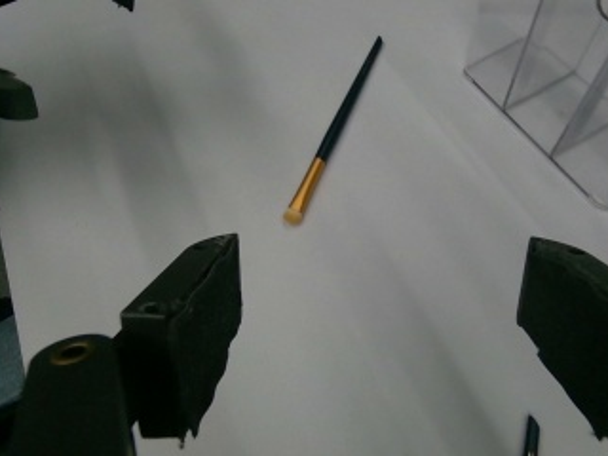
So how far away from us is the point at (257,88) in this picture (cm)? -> approx. 28.9 cm
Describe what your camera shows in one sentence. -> A brush with a dark handle and a gold-coloured ferrule lies on a pale surface beyond the black gripper fingers, with part of a clear plastic compartment organizer at the upper right and the tip of another dark object at the bottom right.
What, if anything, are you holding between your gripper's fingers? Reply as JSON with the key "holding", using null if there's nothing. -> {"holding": null}
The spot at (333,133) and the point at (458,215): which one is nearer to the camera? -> the point at (458,215)
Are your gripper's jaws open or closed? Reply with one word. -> Open
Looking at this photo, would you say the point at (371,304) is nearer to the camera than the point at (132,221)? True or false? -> true
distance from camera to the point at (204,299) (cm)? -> approx. 7.8 cm
